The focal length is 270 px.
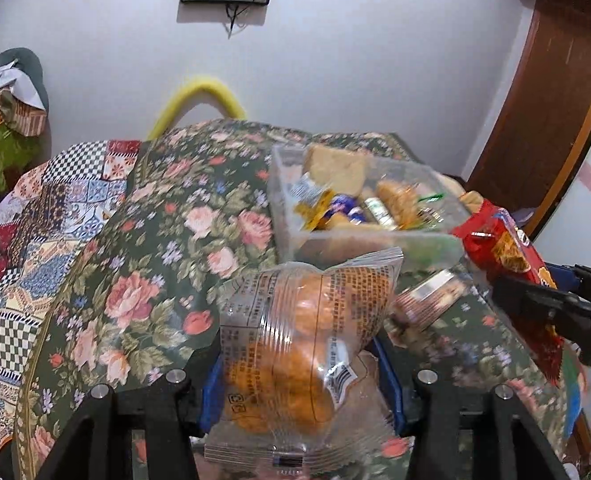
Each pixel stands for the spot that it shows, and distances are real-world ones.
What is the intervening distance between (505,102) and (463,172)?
0.786 m

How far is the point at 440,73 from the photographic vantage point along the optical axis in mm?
1372

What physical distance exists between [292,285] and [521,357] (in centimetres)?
34.7

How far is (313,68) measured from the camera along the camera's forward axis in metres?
1.242

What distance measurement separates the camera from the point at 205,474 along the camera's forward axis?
140 mm

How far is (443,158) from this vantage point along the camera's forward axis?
193.7 cm

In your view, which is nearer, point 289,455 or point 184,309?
point 289,455

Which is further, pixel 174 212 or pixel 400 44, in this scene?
pixel 400 44

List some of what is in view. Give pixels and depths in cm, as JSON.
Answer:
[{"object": "floral tablecloth", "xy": [160, 250], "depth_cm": 28.0}]

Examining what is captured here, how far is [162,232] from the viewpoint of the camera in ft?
0.975

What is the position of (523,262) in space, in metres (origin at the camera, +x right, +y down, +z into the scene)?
(0.130, 0.011, 0.115)

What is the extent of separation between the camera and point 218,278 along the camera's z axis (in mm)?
273

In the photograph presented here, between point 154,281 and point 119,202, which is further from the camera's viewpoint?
point 119,202

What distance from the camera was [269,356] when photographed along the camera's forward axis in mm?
81

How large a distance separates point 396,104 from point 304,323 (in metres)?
1.796

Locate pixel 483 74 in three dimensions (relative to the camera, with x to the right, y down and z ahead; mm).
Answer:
(1394, -1277, 1399)

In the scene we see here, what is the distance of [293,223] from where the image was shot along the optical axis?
0.240 metres

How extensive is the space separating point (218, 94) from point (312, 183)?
121.3cm
